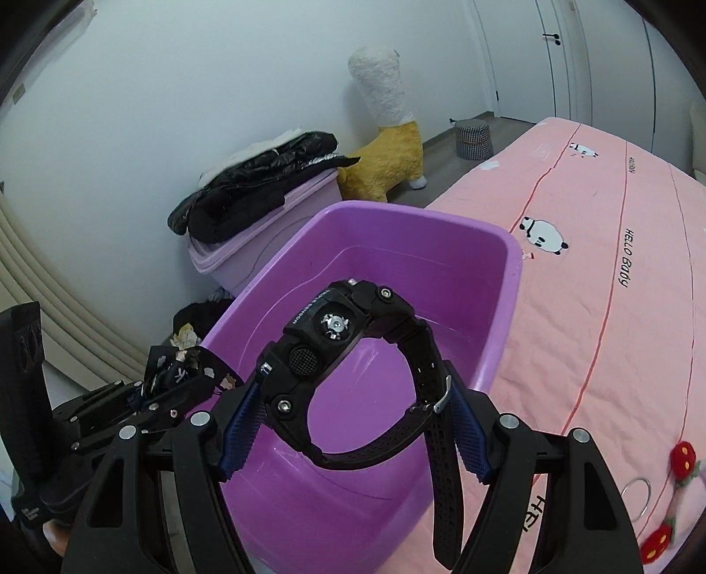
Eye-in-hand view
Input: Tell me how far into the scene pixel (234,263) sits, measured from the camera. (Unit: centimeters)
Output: 92.1 cm
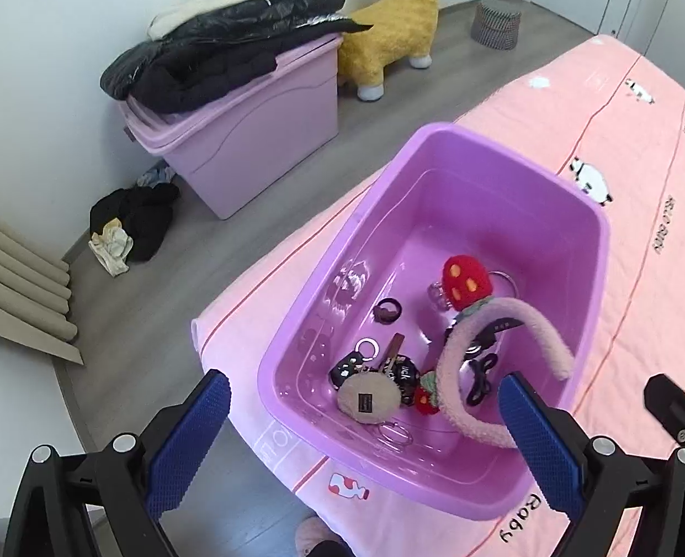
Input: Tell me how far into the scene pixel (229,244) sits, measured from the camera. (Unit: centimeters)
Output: 112.2 cm
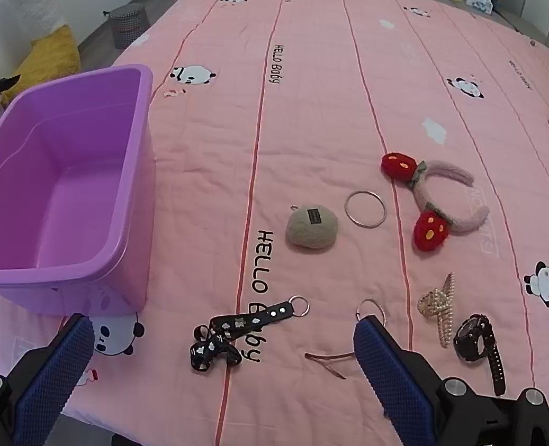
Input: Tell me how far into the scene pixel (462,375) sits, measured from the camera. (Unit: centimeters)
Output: 37.3 cm
